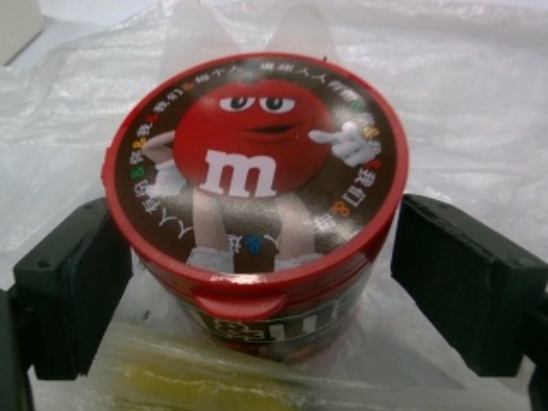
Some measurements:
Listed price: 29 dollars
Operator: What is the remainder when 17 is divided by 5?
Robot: The remainder is 2.
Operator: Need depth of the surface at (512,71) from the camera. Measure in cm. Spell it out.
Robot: Nineteen centimetres
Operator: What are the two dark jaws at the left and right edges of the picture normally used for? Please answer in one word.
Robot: Grasping
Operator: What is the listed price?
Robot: The listed price is 29 dollars.
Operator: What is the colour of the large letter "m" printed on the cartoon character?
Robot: The large letter "m" is white.
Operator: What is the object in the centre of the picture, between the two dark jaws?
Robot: It is a round M&M's candy container.
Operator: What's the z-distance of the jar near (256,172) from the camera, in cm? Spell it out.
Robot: Six centimetres
